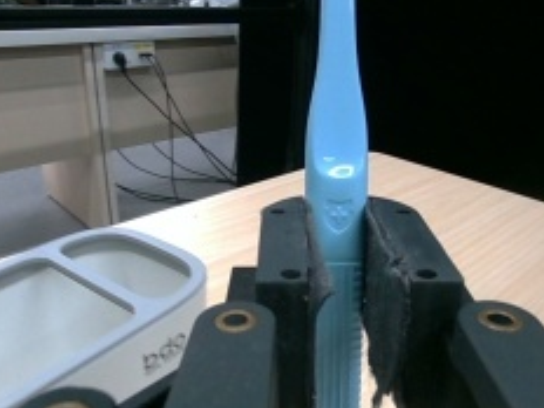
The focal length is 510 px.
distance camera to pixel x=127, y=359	0.6 feet.
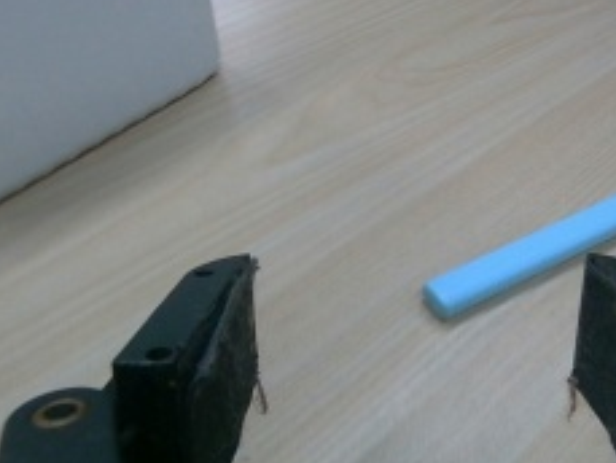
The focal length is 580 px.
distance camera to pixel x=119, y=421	0.2 feet.
